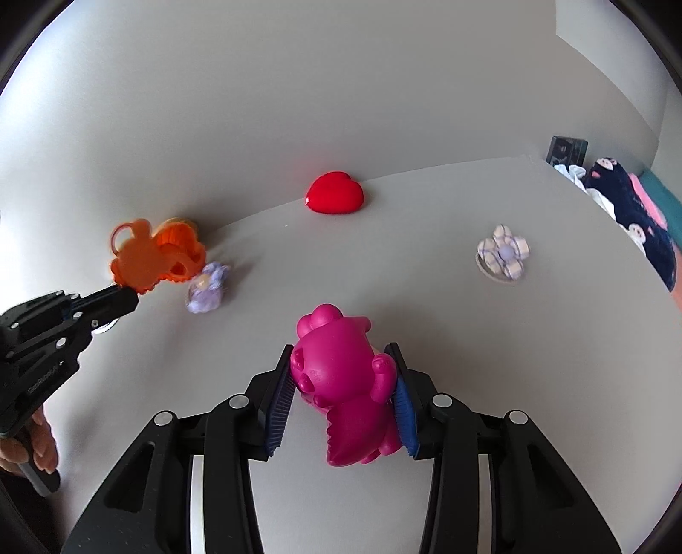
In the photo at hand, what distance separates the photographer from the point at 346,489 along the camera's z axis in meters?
0.098

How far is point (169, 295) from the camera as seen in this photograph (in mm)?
179

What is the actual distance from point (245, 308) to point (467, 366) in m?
0.142

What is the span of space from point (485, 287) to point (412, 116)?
0.554 feet

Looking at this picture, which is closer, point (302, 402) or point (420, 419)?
point (420, 419)

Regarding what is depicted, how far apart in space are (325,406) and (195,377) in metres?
0.101

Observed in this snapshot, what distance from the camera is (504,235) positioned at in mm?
159

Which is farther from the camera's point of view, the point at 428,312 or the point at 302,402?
the point at 428,312

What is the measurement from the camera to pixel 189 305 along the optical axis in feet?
0.543

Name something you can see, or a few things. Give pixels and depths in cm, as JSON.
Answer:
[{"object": "pink toy", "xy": [345, 384], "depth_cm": 8.6}]

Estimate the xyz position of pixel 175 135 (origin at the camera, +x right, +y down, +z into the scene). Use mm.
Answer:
(-124, -114, 144)

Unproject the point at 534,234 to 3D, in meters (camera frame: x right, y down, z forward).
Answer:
(0.173, -0.047, 0.184)

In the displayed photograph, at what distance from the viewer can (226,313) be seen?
0.165 m

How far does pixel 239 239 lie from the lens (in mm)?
208

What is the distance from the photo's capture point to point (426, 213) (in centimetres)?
20.7

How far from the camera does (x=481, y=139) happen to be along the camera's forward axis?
24.2 centimetres

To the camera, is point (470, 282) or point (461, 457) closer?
point (461, 457)

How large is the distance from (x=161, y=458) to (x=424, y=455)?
7.2 cm
